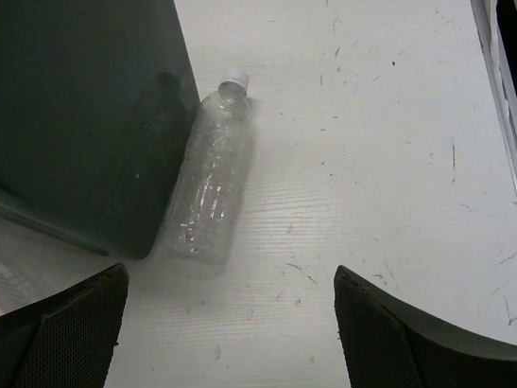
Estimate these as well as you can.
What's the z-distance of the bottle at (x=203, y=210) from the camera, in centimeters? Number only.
38
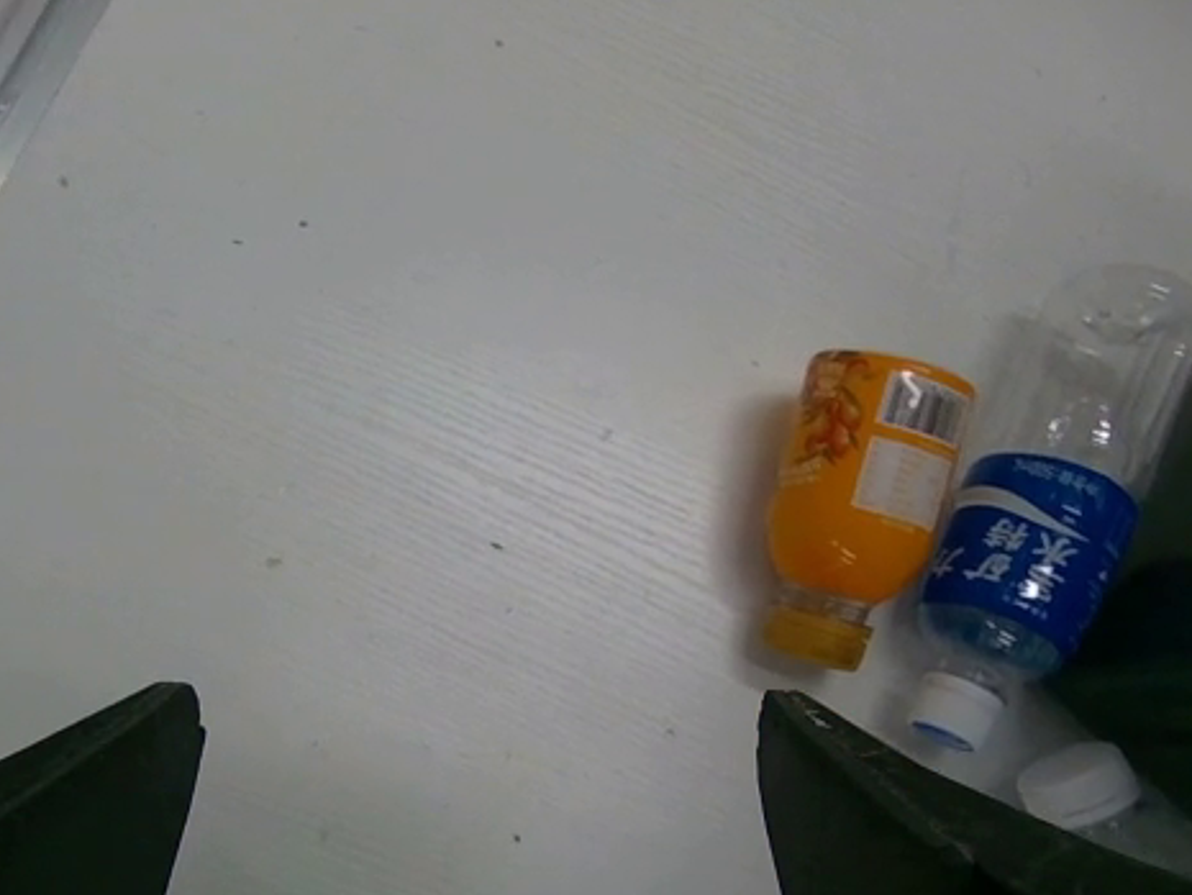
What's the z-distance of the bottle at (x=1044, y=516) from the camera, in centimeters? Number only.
38
